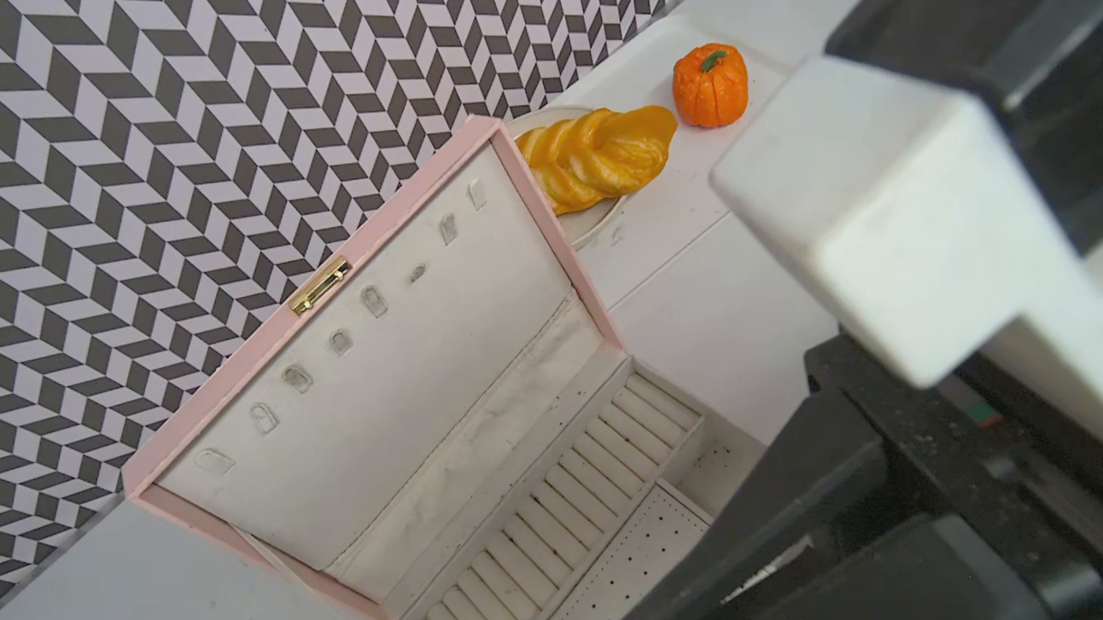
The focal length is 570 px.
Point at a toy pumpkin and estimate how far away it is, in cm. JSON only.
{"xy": [713, 79], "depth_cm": 53.6}
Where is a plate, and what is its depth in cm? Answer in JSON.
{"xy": [582, 225], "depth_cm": 55.9}
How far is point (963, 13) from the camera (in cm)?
6.1
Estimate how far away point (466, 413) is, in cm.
38.5
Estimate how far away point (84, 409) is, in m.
0.56
